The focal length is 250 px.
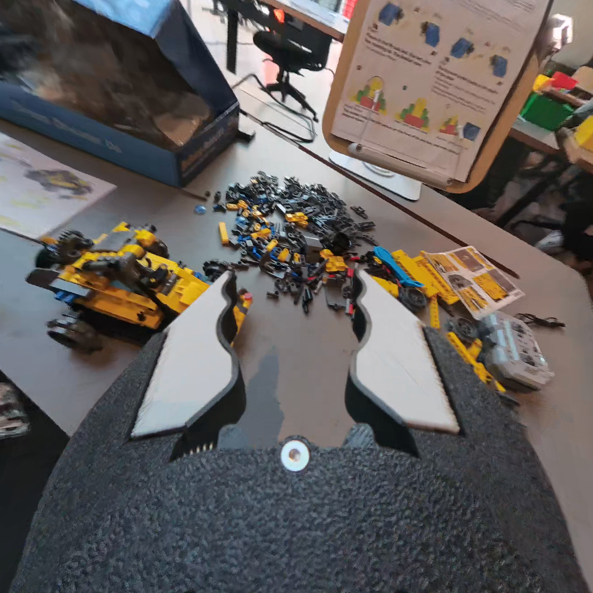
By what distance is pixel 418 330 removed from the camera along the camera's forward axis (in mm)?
91

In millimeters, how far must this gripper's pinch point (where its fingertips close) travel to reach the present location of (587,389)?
489

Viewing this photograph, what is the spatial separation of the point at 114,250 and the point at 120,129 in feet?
0.85

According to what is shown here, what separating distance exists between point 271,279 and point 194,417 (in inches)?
10.64

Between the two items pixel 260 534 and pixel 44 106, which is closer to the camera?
pixel 260 534

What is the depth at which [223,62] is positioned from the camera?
2749 millimetres

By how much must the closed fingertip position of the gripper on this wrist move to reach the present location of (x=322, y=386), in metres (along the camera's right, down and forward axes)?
(0.028, 0.108, 0.109)

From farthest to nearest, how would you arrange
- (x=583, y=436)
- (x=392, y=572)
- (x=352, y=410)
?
1. (x=583, y=436)
2. (x=352, y=410)
3. (x=392, y=572)

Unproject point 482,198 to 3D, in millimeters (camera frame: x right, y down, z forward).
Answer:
(1222, -645, 1637)

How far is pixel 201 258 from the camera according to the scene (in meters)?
0.32

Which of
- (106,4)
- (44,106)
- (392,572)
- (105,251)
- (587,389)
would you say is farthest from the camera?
(587,389)

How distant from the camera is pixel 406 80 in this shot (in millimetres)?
427

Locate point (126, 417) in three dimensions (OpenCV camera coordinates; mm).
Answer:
(-43, 30, 62)

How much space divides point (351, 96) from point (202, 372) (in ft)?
1.75

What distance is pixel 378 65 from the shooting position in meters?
0.42

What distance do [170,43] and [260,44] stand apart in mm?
2395

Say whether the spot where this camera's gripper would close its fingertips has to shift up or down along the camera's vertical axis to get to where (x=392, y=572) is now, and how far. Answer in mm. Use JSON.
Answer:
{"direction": "down", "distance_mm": 56}

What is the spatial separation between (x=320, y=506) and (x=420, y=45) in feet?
2.01

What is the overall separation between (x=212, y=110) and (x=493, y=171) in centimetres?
175.4

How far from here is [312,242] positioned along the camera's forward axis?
0.36 metres

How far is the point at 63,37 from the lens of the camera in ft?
1.09

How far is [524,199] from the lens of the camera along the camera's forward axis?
160.7cm

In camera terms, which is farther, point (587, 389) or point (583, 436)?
point (587, 389)

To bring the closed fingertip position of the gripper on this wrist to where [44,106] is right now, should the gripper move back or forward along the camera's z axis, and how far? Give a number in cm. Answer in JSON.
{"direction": "forward", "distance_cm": 17.6}

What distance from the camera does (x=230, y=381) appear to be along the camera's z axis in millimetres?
72

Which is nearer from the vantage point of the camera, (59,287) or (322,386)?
(59,287)

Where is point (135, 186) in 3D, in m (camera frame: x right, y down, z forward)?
(-0.232, -0.159, 0.358)
